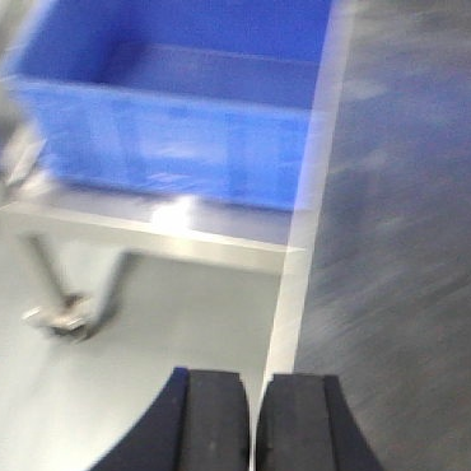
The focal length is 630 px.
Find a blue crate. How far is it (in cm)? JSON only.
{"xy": [211, 85], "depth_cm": 99.6}
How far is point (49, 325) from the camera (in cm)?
113.1
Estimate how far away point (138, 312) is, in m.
1.26
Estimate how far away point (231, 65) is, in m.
1.02
